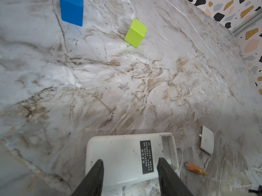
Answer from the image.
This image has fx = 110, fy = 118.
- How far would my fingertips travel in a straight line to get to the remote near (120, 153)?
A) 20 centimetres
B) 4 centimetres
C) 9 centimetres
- B) 4 centimetres
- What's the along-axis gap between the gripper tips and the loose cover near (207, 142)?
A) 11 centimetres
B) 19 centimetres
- A) 11 centimetres
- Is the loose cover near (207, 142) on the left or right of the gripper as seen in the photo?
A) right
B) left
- A) right
